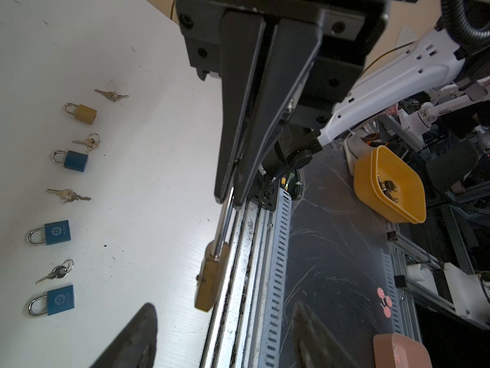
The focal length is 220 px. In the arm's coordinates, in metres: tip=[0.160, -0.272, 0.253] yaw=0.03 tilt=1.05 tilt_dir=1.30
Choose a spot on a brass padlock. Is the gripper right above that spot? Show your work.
Brass padlock: at (208, 281)
Where the gripper would land: (211, 318)
Gap right in the picture: about -0.005 m
Gap up in the picture: about 0.015 m
Picture right, in the arm's axes = (cos(yaw), sin(yaw)) = (cos(0.03), sin(0.03)) = (1.000, 0.030)
Picture up, in the arm's axes = (-sin(yaw), cos(yaw)) = (-0.030, 1.000)
Move = gap right * picture right + gap up * picture up = -0.005 * (1.000, 0.030) + 0.015 * (-0.030, 1.000) = (-0.005, 0.015) m
New position = tip + move = (0.160, -0.272) + (-0.005, 0.015) = (0.155, -0.257) m
Distance to move = sqrt((-0.005)^2 + 0.015^2) = 0.016 m
Lined up (within 0.02 m)? 0.016 < 0.02, so yes
